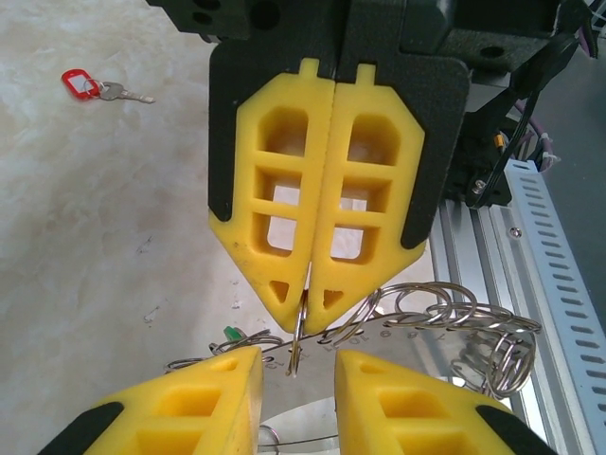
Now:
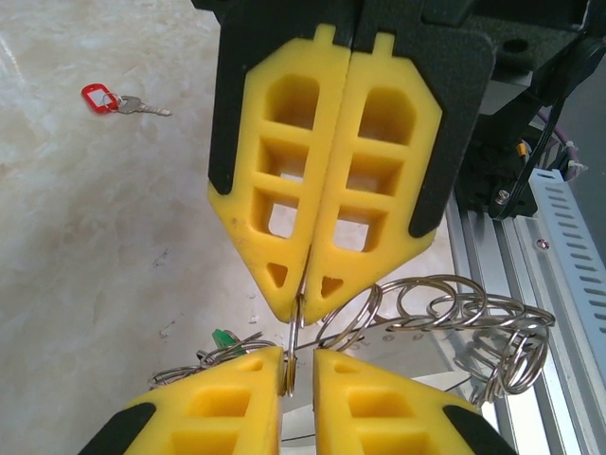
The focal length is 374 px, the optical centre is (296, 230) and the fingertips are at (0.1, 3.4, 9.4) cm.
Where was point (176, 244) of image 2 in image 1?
[160, 231]
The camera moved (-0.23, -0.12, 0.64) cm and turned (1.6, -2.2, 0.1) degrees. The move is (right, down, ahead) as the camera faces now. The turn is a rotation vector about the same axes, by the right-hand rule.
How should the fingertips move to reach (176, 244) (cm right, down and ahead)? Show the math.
In image 1: (160, 231)
Lens distortion: small
Without the rotation = (160, 231) rotated by (-1.6, 2.2, -0.1) degrees = (176, 242)
Disparity in y = 242 − 244 = -2 px, too small to triangulate
Estimated depth ≈ 26.8 cm
Right of the camera = (x − centre x) × depth / focal length = (176 − 296) × 26.8 / 374 = -8.6 cm
Down from the camera = (y − centre y) × depth / focal length = (244 − 230) × 26.8 / 374 = 1.0 cm
Offset = (right, down, depth) − fingertips = (-8.6, 1.0, 26.8) − (0.1, 3.4, 9.4) = (-8.7, -2.4, 17.4) cm
Would closing now pinch that exact spot? no
